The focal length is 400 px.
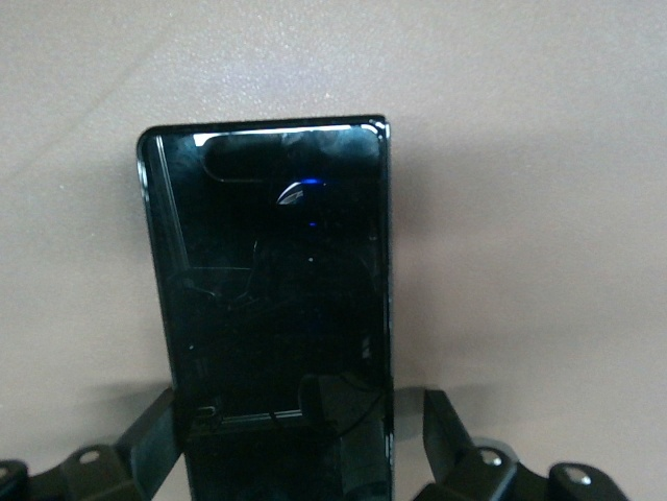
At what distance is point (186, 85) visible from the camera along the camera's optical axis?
115 mm

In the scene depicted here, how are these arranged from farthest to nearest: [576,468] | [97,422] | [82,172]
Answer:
[97,422], [82,172], [576,468]

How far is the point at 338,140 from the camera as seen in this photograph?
0.11 metres

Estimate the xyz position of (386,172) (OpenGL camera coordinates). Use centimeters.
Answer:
(1.4, 2.2, -11.2)

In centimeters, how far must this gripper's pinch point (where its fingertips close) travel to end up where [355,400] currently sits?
4.0

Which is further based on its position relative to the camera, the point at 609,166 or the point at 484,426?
the point at 484,426

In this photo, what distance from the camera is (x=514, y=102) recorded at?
12.0cm

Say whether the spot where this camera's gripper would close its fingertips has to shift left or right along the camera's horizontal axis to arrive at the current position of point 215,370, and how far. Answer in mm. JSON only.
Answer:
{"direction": "left", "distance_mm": 27}

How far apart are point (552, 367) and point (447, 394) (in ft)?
0.13

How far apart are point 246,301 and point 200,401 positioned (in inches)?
1.48

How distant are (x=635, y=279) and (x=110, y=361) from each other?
0.18m

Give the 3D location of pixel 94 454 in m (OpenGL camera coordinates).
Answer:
(-0.064, -0.054, -0.106)

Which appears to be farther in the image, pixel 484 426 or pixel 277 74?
pixel 484 426

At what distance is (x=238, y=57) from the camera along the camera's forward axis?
0.373 feet

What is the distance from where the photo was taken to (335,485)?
0.453 feet

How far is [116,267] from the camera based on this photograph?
5.03 inches

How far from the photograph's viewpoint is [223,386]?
0.13m

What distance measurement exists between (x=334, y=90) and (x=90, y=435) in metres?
0.14

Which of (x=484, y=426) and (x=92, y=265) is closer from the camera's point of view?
(x=92, y=265)

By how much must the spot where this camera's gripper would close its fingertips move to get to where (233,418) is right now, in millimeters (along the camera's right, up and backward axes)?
(-22, 6, 35)

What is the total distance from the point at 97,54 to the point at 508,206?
129mm

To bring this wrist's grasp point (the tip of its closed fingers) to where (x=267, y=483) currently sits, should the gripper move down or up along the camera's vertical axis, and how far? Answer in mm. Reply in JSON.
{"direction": "down", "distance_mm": 19}

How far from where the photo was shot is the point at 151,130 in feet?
0.35

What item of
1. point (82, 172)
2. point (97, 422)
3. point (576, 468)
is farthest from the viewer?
point (97, 422)

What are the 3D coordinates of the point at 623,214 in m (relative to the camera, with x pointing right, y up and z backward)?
(0.094, 0.012, -0.130)

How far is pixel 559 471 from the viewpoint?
3.85 inches

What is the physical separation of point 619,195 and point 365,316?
9.1 centimetres
